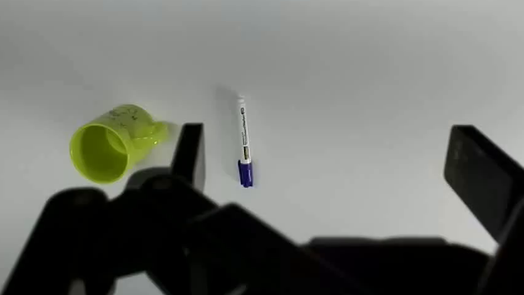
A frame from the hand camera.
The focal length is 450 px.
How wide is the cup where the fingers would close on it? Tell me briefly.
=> 7.8 cm wide.
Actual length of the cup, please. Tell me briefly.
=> My estimate is 12.0 cm.
